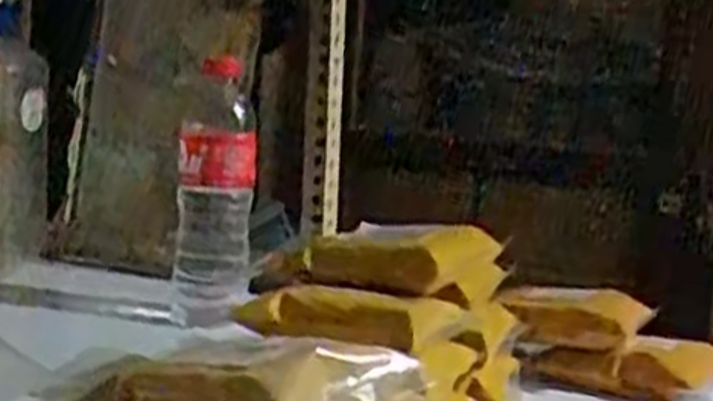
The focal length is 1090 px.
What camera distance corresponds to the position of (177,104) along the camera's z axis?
1.146 metres

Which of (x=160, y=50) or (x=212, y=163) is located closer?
(x=212, y=163)

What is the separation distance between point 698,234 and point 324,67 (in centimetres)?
39.0

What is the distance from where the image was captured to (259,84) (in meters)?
1.105

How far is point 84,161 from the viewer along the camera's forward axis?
1174 millimetres

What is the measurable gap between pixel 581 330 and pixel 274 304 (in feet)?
0.883

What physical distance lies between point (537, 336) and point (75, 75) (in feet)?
2.002

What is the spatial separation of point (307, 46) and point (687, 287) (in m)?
0.406

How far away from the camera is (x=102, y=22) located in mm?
1136

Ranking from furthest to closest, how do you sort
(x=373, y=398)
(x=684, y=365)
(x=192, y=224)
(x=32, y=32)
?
(x=32, y=32)
(x=192, y=224)
(x=684, y=365)
(x=373, y=398)

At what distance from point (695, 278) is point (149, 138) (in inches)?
22.94

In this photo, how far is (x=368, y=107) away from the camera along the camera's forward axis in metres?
1.109

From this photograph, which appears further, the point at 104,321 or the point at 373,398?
the point at 104,321

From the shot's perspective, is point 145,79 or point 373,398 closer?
point 373,398

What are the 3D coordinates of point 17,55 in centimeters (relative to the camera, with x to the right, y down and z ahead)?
(-35.9, -15.4, 113.3)

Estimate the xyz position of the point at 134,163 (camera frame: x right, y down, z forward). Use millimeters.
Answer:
(-242, -41, 1174)

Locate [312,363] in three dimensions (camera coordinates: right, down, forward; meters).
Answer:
(-0.020, 0.076, 0.501)

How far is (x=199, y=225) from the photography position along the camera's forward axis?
35.16 inches

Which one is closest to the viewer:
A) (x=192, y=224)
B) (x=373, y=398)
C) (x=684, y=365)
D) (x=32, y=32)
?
(x=373, y=398)

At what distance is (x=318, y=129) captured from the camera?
3.510 feet

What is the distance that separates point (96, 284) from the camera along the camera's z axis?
3.368 ft

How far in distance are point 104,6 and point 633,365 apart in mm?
652

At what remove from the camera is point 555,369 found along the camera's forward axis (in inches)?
31.82
